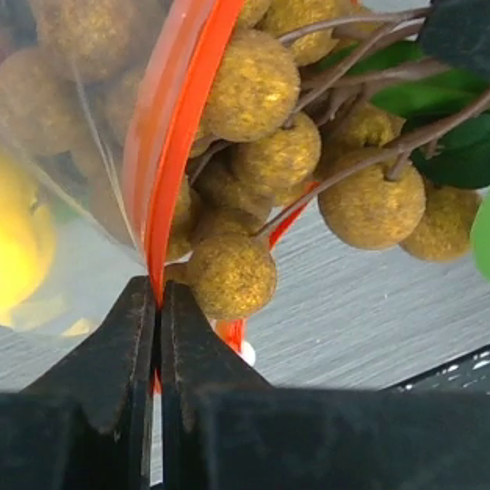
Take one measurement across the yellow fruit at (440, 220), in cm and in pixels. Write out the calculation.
Actual size ≈ 2.1 cm
Opposite edges: (431, 260), (449, 187)
Size in the image = √((449 − 431)² + (260 − 187)²) = 75 px
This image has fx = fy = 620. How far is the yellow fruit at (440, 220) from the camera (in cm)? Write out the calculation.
Distance from the camera = focal length × actual size ÷ size in the image = 620 × 2.1 ÷ 75 = 17.4 cm
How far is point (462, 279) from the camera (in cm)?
42.7
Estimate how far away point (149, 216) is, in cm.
12.8
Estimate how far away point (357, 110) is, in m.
0.155
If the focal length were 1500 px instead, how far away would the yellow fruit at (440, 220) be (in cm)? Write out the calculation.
Distance from the camera = focal length × actual size ÷ size in the image = 1500 × 2.1 ÷ 75 = 42.0 cm
